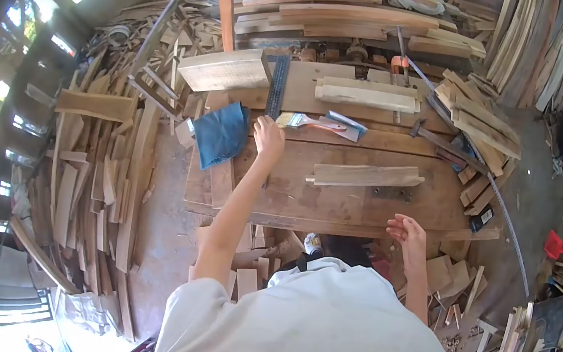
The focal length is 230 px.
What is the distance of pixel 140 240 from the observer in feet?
5.164

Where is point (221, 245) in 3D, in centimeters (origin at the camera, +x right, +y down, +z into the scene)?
(-10.7, 12.3, 38.1)

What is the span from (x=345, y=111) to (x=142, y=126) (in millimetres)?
1780

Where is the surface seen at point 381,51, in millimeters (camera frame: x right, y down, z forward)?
(435, -544, 818)

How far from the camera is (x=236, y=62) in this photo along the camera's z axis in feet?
1.827

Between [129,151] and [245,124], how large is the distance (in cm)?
158.3

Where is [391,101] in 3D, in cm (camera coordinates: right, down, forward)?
(31.2, -20.9, 56.7)

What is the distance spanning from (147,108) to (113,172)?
636 millimetres

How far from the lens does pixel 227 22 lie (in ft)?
2.081

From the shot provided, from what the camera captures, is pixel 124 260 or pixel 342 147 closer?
pixel 342 147

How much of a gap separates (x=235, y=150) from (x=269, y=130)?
0.118 m

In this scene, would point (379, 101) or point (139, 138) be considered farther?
point (139, 138)

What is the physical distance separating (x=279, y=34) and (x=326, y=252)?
1.154m

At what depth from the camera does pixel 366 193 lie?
561 millimetres

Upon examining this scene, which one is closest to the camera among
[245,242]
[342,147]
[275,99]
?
[342,147]

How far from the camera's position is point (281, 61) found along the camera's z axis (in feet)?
2.229

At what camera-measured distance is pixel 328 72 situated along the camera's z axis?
0.623 meters

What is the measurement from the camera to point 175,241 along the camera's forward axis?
152.6 centimetres

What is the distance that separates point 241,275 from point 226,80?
1.199m

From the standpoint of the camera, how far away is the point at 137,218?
1.601 metres

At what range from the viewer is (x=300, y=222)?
0.579m

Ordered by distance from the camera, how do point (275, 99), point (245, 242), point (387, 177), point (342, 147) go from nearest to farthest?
point (387, 177)
point (342, 147)
point (275, 99)
point (245, 242)

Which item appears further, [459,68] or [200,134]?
[459,68]
